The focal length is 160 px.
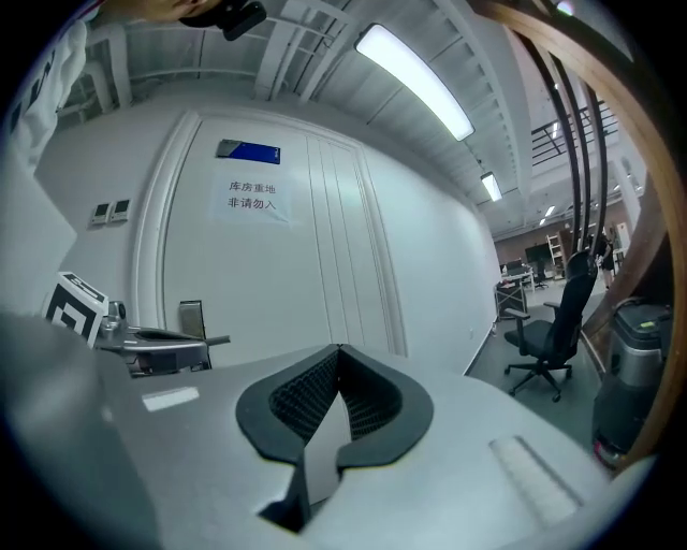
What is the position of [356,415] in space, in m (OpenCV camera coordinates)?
(0.009, 0.090, 0.081)

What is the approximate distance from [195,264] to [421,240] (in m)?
1.26

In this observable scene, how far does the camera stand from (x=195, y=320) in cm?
37.7

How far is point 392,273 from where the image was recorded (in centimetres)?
82.3

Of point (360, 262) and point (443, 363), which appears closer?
point (360, 262)

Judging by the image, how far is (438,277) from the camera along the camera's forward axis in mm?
1134

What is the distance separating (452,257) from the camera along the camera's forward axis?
1.36m

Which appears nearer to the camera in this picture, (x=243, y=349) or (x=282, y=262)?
(x=243, y=349)

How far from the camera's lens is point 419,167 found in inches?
57.44

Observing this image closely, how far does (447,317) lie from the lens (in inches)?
43.63

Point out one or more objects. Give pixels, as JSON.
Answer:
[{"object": "lock plate", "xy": [191, 319]}]

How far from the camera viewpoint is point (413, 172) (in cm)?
133.6

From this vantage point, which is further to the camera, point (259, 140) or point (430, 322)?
point (430, 322)

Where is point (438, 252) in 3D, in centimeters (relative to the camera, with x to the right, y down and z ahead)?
(78.8, -14.8, 121.2)

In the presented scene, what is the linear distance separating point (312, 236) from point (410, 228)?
0.74 metres

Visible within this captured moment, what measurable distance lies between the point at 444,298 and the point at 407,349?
60.7 cm

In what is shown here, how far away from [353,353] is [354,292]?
2.013ft

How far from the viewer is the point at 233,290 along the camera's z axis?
0.46 metres
